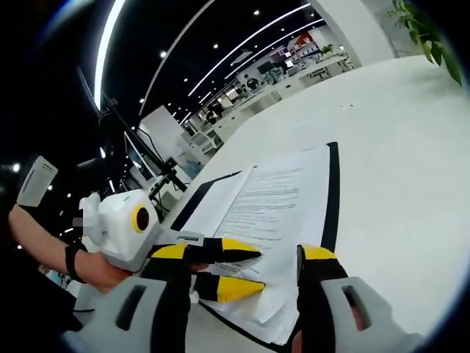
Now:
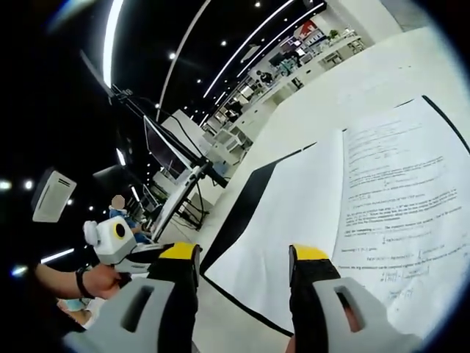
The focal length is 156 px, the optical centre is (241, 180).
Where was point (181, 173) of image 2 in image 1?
[150, 177]
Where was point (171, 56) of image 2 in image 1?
[162, 55]
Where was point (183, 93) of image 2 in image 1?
[168, 89]
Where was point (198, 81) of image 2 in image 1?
[185, 80]
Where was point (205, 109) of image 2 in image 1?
[188, 107]
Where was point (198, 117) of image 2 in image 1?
[181, 114]
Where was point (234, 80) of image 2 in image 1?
[221, 82]
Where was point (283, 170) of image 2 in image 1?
[213, 189]
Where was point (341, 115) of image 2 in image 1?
[266, 151]
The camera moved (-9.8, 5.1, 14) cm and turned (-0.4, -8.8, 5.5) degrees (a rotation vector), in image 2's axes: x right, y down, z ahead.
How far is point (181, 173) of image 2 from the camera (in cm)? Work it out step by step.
Same point in image 1: (150, 177)
Lens distortion: too large to triangulate
Depth by eye ≈ 55.0 cm
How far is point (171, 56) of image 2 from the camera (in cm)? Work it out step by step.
Same point in image 1: (162, 55)
Lens distortion: too large to triangulate
Depth by eye ≈ 199.6 cm
